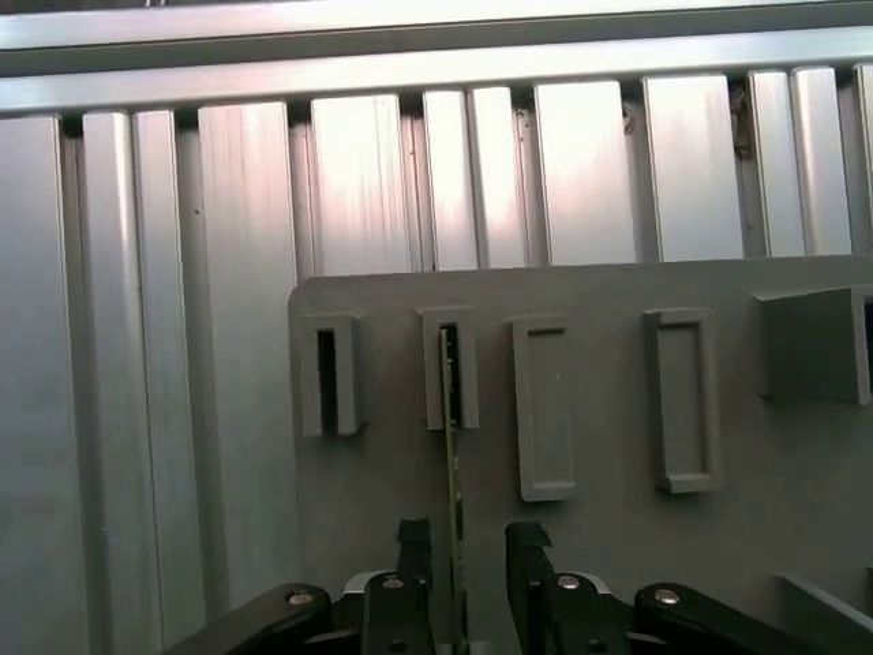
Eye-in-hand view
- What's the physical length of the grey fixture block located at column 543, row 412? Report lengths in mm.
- 58 mm
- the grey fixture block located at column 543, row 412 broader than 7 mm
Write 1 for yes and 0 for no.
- 1
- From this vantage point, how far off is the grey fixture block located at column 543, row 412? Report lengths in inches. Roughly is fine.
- 7 in
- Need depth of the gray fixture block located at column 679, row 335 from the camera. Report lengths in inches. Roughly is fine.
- 7 in
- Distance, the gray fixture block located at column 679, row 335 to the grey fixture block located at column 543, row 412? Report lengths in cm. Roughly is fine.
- 5 cm
